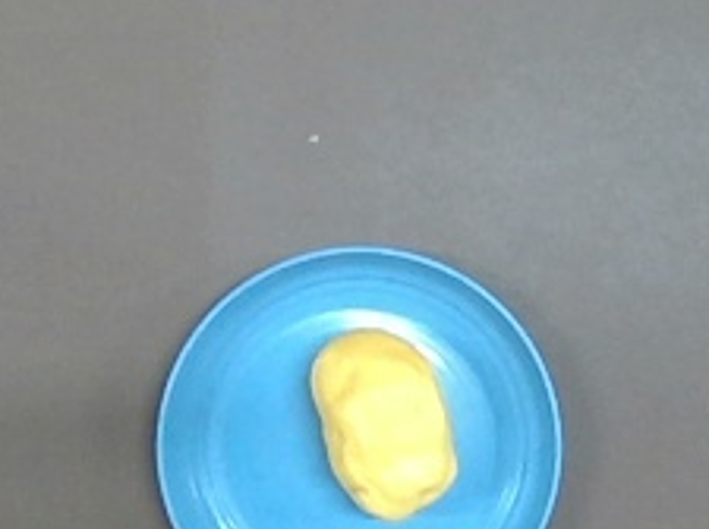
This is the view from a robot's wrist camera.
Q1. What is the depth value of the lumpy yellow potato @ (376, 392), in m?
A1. 0.565

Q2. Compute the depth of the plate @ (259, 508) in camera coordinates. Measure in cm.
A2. 61.8

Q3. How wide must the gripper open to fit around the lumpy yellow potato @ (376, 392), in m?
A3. 0.058

